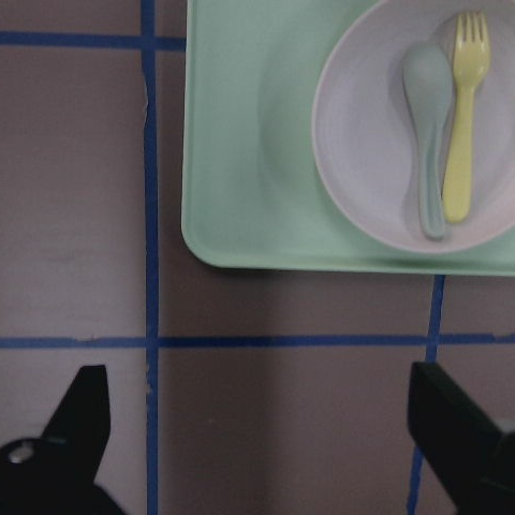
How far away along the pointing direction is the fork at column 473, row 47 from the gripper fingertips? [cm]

24.2 cm

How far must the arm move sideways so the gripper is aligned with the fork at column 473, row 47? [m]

right by 0.166 m

